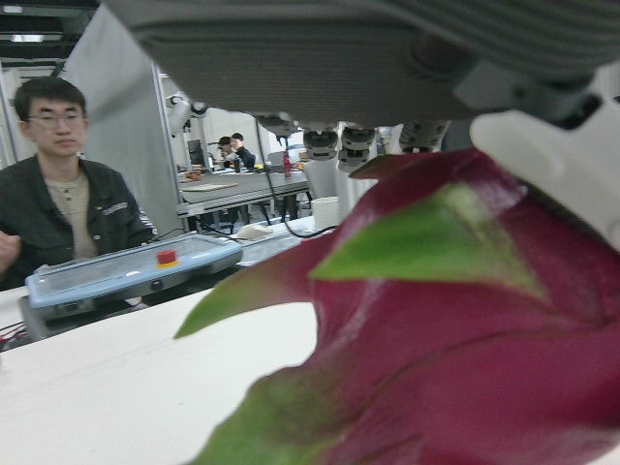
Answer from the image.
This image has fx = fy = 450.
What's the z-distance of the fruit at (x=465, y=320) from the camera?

10 centimeters.

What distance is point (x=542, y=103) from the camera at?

Around 8 centimeters.

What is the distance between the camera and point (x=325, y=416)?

12 centimeters.

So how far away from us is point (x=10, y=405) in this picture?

About 36 centimeters.

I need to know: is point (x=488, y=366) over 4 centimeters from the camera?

yep

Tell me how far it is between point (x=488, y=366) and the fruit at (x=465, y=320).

Roughly 1 centimeter.

